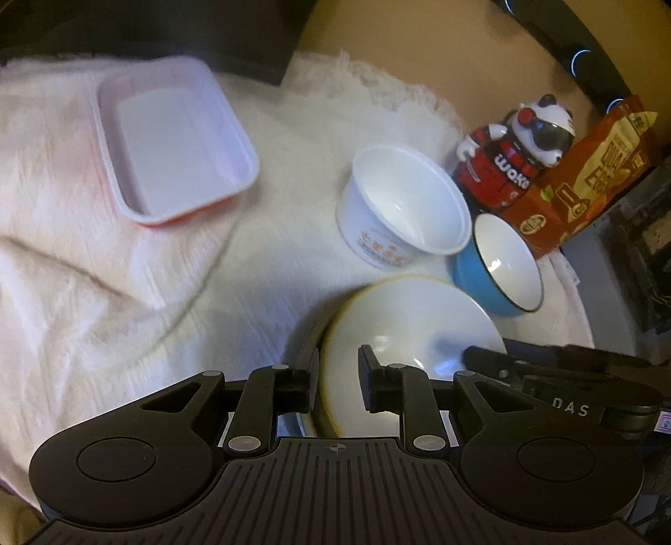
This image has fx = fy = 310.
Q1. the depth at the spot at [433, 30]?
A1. The spot at [433, 30] sits about 31.7 centimetres away.

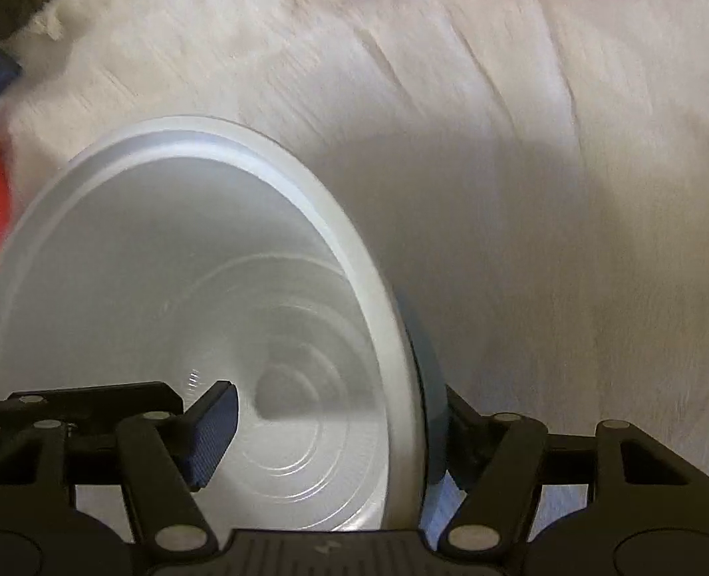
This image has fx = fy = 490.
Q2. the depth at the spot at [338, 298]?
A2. The spot at [338, 298] sits about 14.6 centimetres away.

